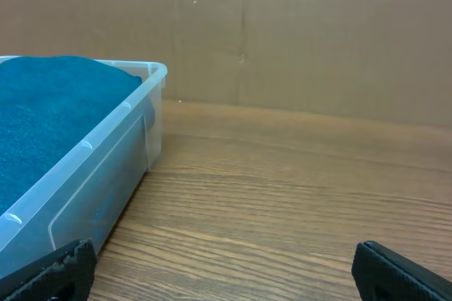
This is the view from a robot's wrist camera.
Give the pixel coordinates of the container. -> (x=89, y=162)
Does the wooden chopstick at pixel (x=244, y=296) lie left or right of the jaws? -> Not visible.
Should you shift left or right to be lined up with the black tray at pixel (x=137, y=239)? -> No black tray visible.
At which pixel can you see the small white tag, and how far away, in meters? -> No small white tag in this image.
